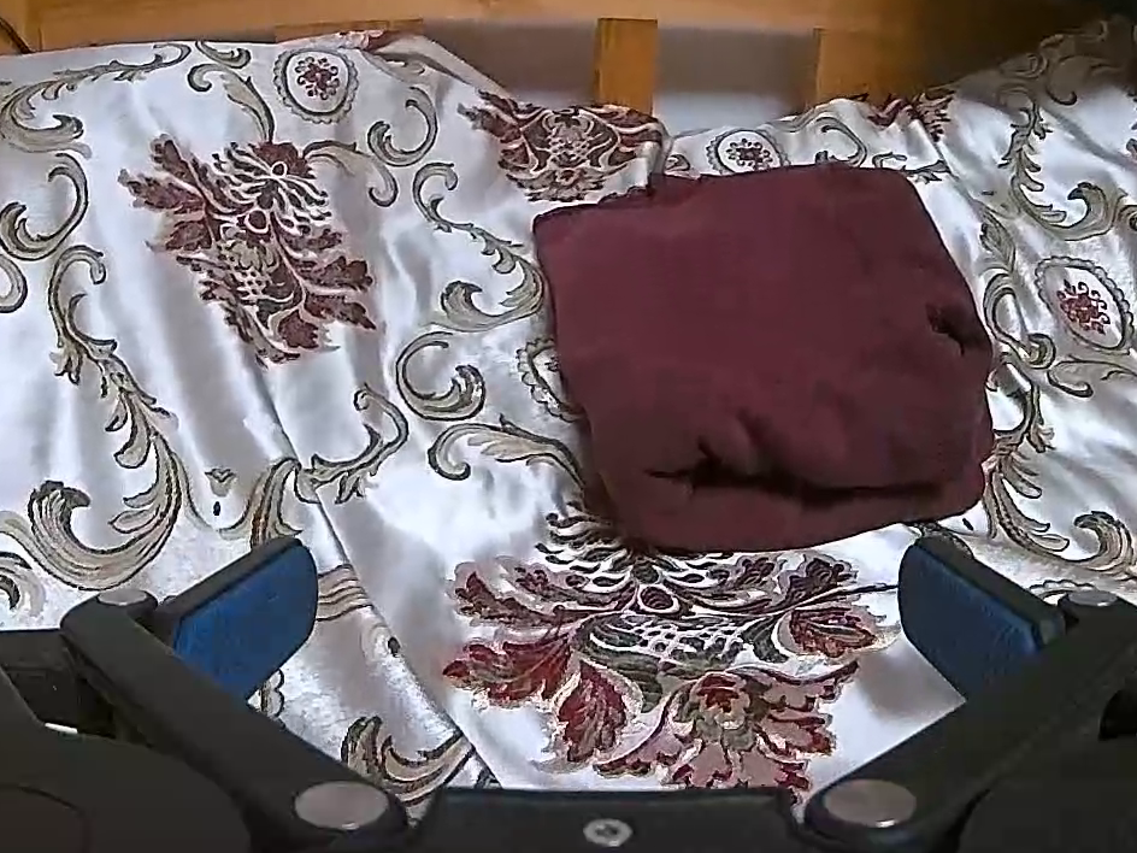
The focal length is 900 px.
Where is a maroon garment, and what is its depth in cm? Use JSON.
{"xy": [808, 305], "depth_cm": 46.1}
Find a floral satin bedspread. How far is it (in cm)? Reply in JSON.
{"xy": [105, 316], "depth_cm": 37.3}
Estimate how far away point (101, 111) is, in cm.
46.9
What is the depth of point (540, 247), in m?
0.56
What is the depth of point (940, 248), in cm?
46.7
